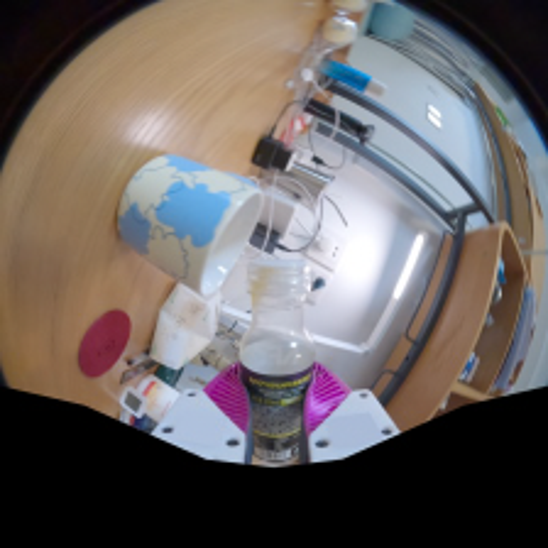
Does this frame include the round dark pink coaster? Yes.
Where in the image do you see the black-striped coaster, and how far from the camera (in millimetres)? No black-striped coaster in this image.
